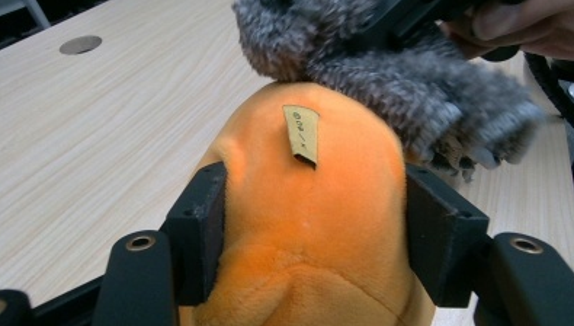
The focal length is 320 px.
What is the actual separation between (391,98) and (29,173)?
0.276 m

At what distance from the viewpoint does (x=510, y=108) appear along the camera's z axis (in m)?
0.106

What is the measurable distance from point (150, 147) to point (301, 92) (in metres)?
0.200

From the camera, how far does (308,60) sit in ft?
0.364

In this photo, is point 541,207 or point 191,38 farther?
point 191,38

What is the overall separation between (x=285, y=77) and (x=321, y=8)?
0.091 ft

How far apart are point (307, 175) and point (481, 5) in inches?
4.57

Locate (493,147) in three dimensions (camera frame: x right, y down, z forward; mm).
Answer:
(71, -5, 109)

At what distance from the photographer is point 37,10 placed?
1.602 m

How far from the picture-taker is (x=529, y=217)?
20.8cm

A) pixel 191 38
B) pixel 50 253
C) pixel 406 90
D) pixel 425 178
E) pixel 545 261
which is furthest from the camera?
pixel 191 38

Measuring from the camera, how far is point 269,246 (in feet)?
0.279

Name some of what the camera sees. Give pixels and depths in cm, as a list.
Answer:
- small tan tag [302,134]: 8.4 cm

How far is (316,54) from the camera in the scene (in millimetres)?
110

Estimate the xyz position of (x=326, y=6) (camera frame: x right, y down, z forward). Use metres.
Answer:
(0.013, -0.051, 0.102)

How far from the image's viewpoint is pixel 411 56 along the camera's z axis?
0.117 m

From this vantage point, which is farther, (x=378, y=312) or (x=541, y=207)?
(x=541, y=207)

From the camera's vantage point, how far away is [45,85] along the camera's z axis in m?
0.329
